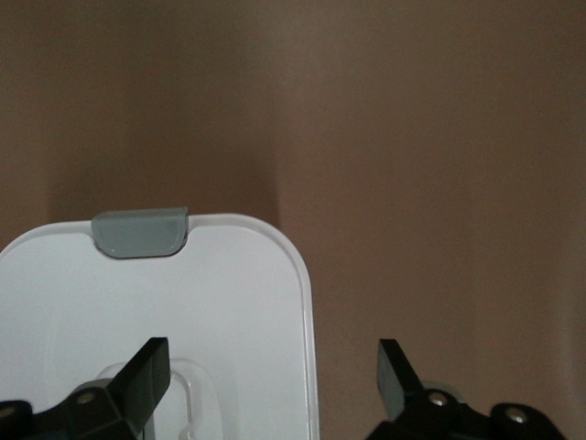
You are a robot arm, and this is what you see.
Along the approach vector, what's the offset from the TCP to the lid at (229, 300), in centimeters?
8.9 cm
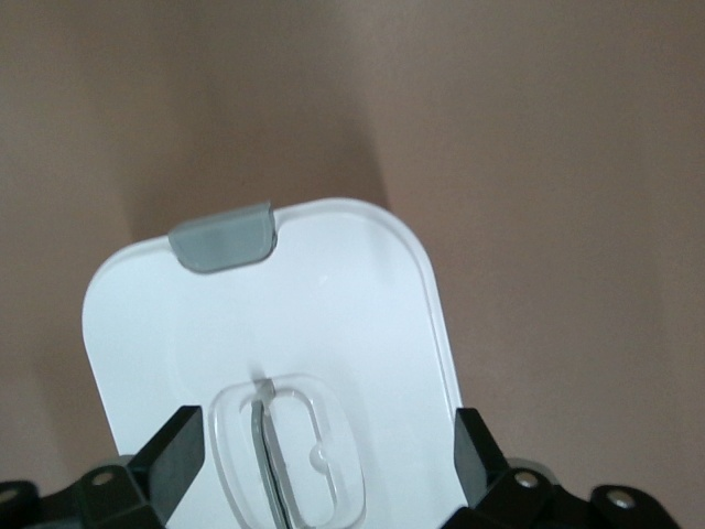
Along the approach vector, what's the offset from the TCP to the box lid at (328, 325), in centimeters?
10.1 cm
